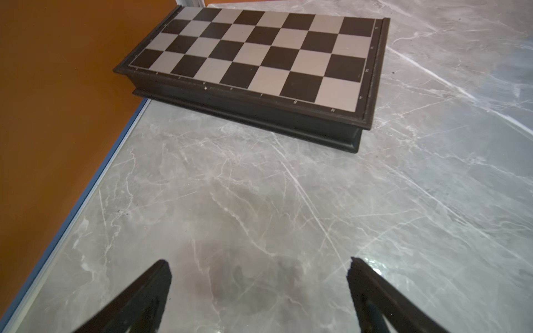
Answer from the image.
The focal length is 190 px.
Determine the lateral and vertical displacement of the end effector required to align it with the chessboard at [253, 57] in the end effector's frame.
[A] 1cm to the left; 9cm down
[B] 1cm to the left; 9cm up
[B] 1cm to the left; 9cm up

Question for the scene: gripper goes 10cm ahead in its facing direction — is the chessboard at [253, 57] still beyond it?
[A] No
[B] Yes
[B] Yes

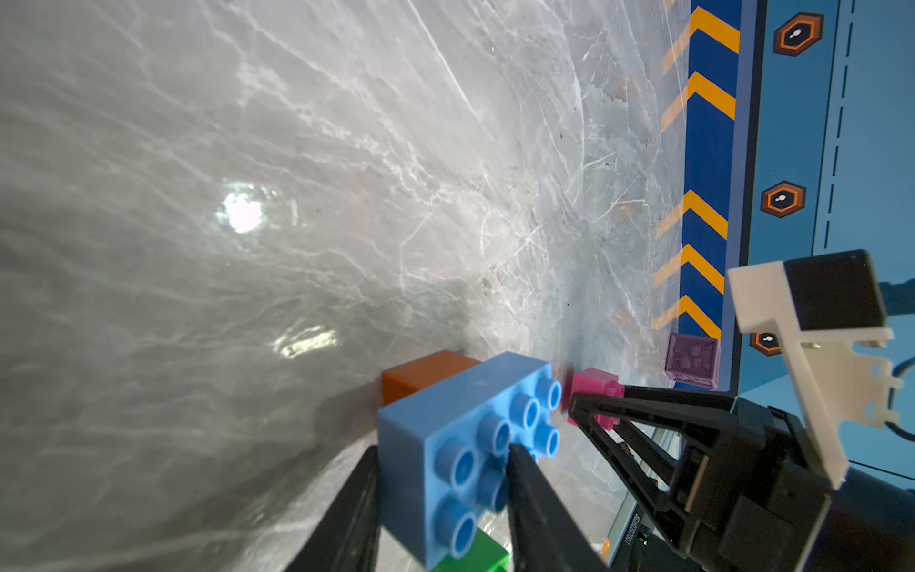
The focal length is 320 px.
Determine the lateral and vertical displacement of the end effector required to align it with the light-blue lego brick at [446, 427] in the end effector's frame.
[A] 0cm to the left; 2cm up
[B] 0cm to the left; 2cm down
[A] 0cm to the left; 2cm up

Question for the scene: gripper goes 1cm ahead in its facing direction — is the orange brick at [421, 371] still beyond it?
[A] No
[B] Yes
[B] Yes

